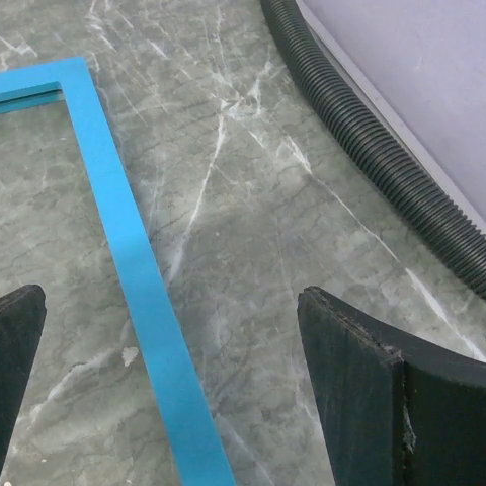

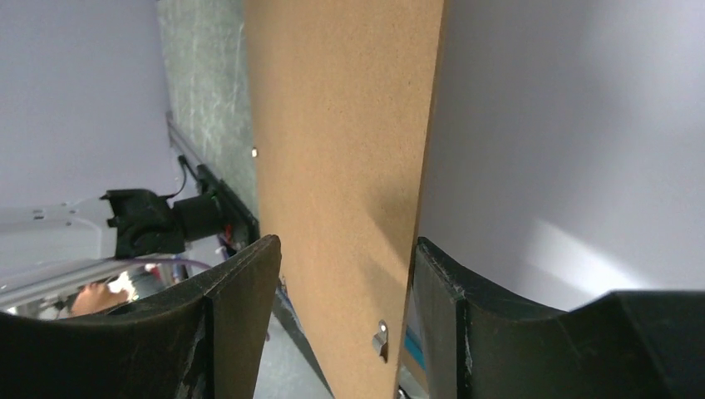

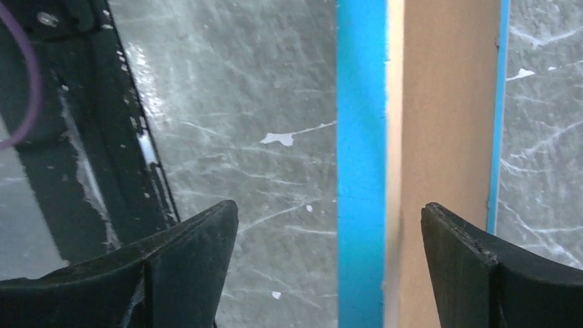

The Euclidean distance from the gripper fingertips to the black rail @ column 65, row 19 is 13.4 inches.
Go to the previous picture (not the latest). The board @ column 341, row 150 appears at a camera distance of 6.8 inches.
